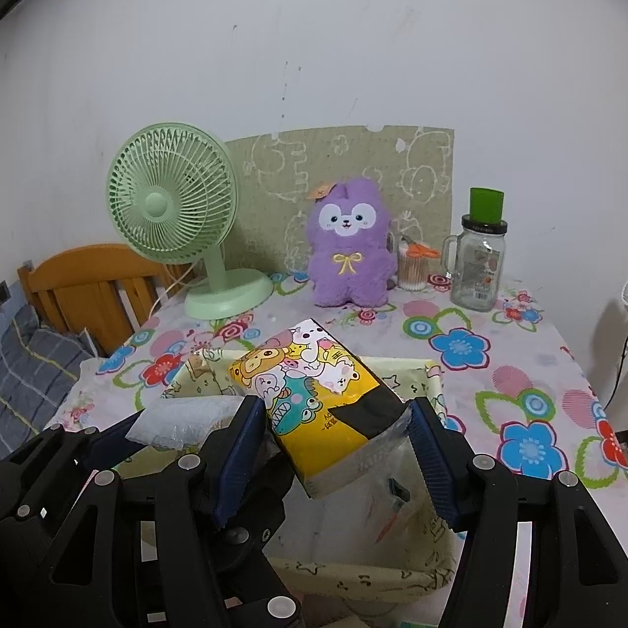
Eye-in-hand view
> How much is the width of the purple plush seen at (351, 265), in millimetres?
About 119 millimetres
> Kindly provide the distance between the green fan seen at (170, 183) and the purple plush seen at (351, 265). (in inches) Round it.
About 11 inches
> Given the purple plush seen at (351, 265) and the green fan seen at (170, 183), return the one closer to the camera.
The green fan
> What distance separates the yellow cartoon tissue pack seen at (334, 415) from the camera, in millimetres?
About 101 millimetres
